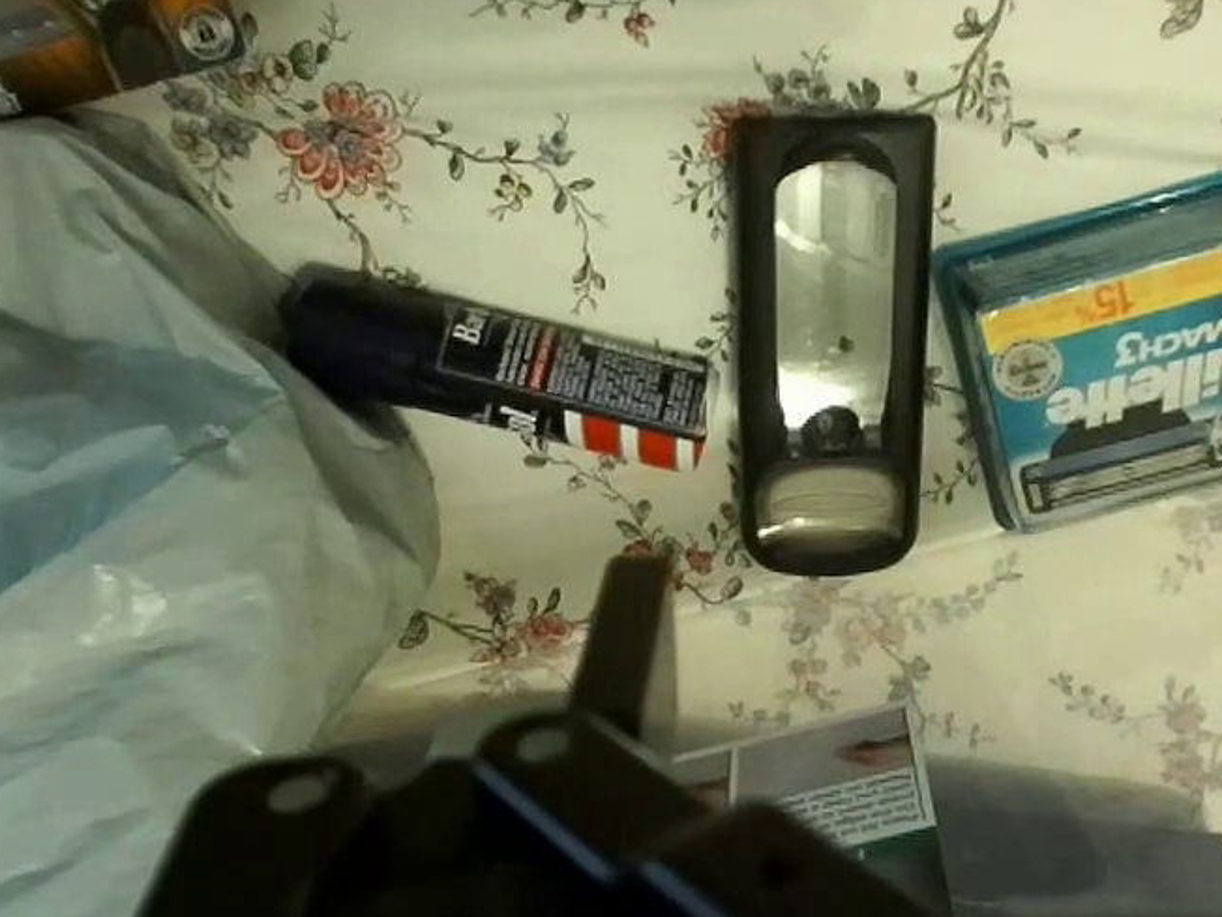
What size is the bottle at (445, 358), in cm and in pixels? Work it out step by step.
Real size ≈ 13.0 cm
Edge pixels: (282, 319), (705, 421)
Size in the image = √((705 − 282)² + (421 − 319)²) = 435 px
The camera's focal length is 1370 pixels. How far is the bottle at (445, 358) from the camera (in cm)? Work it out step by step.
Depth = focal length × real size ÷ size in the image = 1370 × 13.0 ÷ 435 = 40.9 cm
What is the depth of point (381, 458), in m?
0.41
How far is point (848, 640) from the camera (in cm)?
49.0
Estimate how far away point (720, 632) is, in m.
0.48
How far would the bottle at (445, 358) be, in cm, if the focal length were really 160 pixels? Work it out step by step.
Depth = focal length × real size ÷ size in the image = 160 × 13.0 ÷ 435 = 4.8 cm
